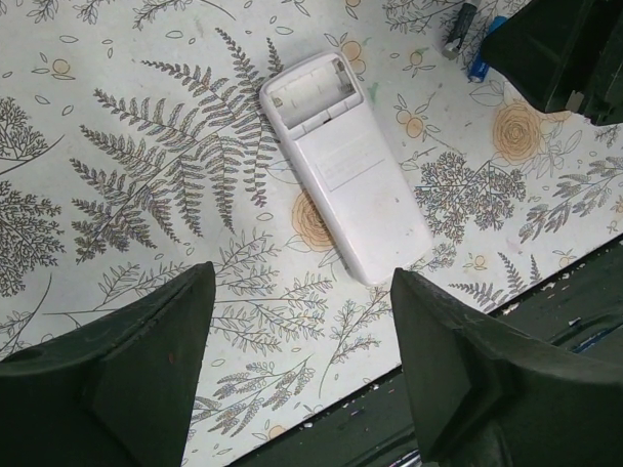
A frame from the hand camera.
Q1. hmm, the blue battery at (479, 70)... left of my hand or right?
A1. Right

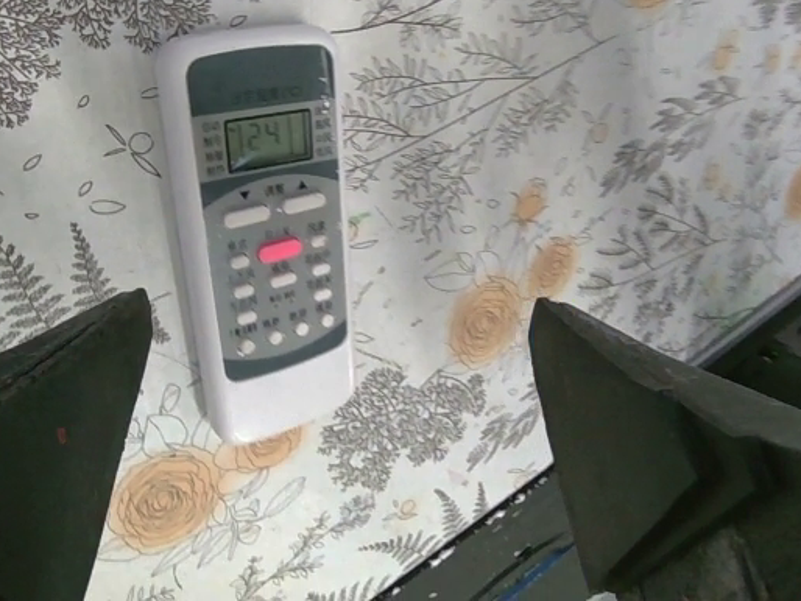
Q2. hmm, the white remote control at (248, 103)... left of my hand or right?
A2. Left

